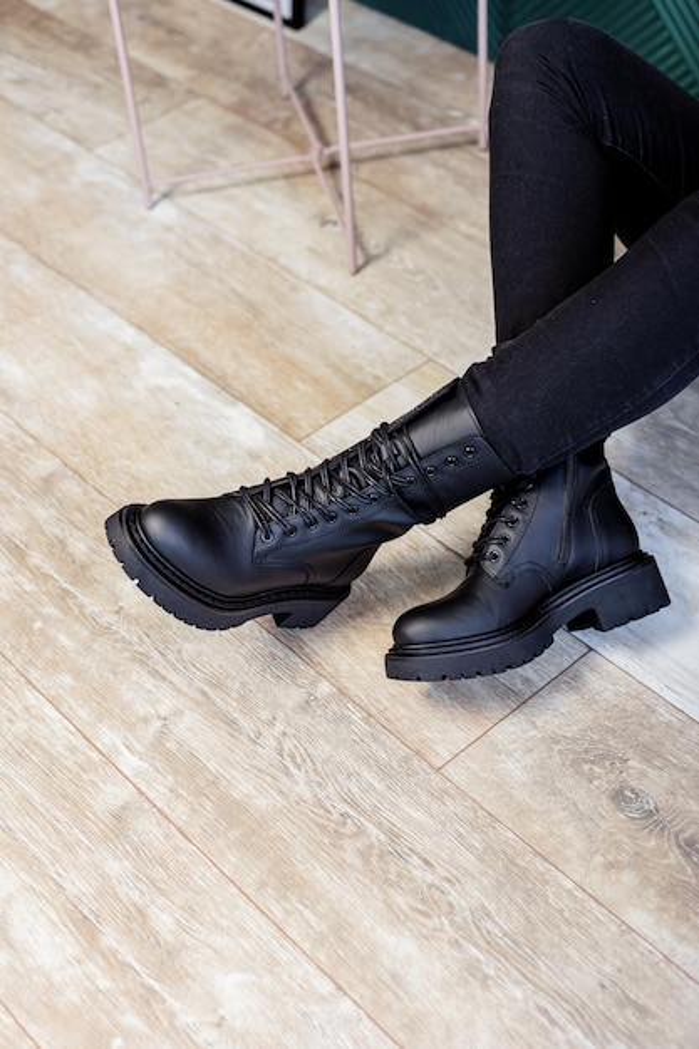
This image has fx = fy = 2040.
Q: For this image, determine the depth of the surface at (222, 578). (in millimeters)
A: ~1849 mm
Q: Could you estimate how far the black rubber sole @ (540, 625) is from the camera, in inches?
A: ~73.7 in
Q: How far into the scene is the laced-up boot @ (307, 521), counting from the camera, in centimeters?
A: ~185.7 cm
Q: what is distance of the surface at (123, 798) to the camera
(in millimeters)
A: ~1822 mm
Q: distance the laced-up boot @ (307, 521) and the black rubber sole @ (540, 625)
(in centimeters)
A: ~23.4 cm
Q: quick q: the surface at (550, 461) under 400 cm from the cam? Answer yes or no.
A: yes
